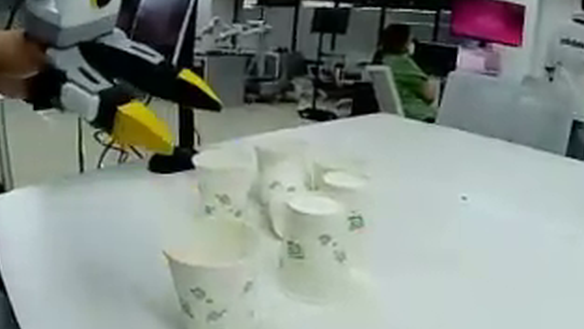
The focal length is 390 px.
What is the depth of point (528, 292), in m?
0.374
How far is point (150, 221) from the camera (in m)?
0.454
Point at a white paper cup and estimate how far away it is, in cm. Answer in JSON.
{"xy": [224, 174], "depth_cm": 42.6}
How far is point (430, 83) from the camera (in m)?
2.373
